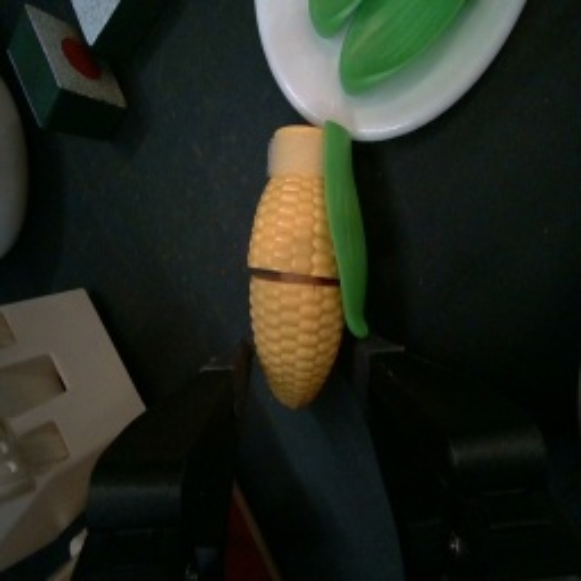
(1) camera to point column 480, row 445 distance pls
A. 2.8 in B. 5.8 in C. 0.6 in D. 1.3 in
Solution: A. 2.8 in
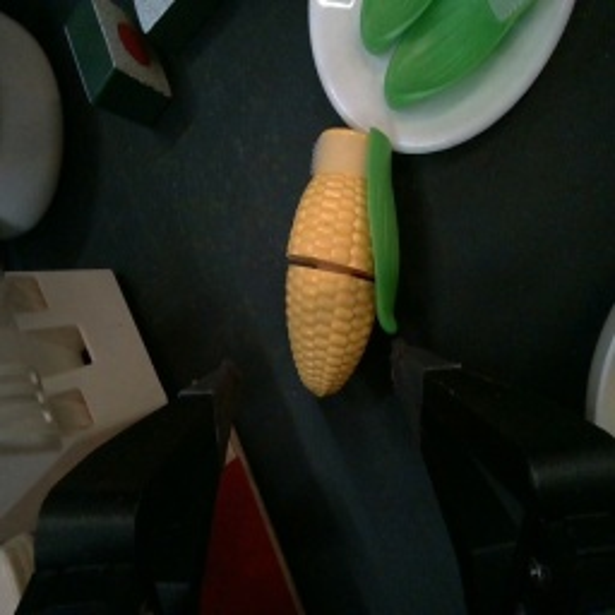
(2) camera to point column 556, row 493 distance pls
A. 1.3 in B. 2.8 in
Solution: B. 2.8 in
